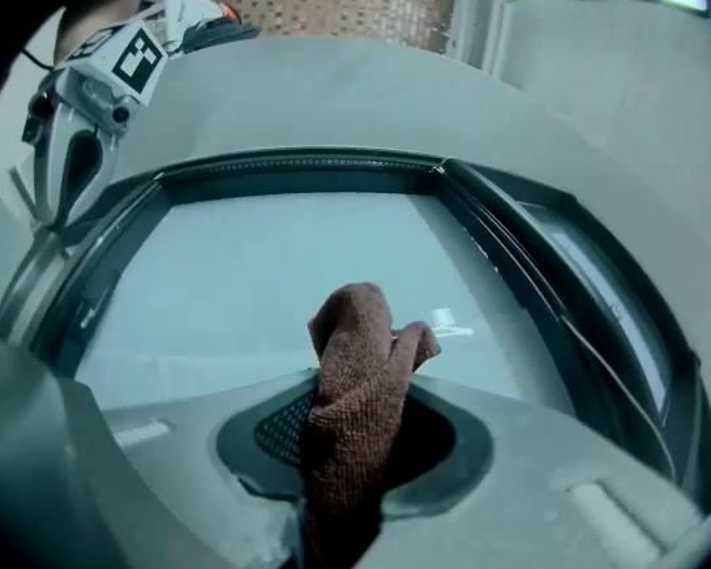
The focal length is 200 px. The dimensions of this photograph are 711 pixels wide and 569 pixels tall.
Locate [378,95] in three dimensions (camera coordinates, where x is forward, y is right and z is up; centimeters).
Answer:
(36.0, 5.7, 46.1)

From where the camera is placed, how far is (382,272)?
1.017ft

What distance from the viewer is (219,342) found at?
215 mm

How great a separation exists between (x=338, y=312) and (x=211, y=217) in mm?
442

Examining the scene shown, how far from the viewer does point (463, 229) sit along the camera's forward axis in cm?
41.4

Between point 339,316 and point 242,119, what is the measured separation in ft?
1.832

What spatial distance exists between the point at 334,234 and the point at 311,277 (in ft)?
0.363

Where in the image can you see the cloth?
(358, 411)

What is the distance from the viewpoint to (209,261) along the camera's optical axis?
29.2 centimetres

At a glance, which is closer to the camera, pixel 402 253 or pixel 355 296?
pixel 355 296

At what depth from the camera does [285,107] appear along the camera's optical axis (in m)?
0.352

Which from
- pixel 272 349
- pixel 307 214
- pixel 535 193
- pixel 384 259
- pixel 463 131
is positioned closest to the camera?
pixel 272 349

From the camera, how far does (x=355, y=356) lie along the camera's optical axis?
82 mm

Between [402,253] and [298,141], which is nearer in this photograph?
[402,253]

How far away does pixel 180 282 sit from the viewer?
0.259 metres

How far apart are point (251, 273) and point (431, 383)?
0.947ft

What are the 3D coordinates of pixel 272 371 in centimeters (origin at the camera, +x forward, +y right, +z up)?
(20.4, -9.3, -9.8)

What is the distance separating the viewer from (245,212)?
386mm
